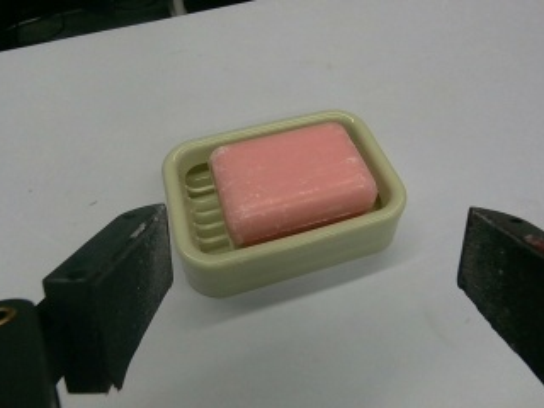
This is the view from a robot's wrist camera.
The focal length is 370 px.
how far between point (504, 175) and point (215, 99)
I need it in millimetres. Just the number.
210
Does the photo show a pink soap? (yes/no)
yes
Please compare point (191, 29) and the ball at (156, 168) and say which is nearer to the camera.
ball not found
Give a pixel on the soap dish, and its distance along the optical axis in millimetres.
(284, 255), 179 millimeters
